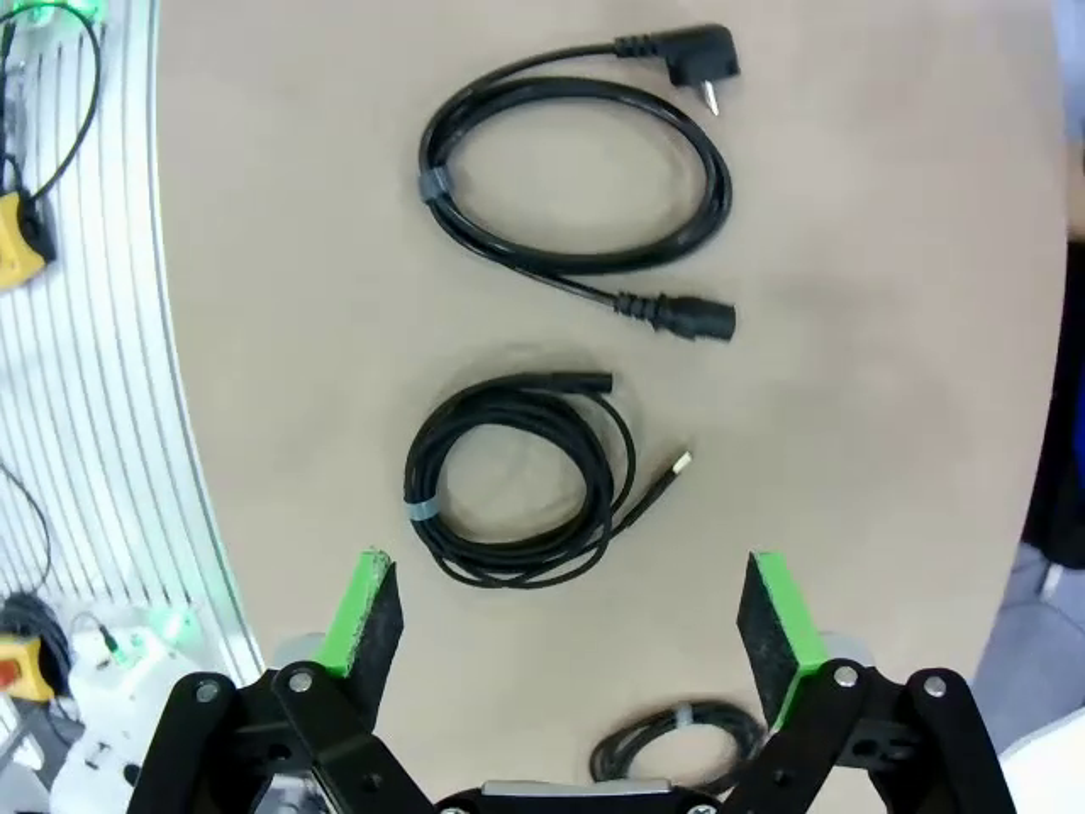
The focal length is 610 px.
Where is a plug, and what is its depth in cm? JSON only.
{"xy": [690, 317], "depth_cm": 30.7}
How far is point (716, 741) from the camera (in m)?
0.434
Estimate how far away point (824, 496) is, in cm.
36.4
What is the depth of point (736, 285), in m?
0.322
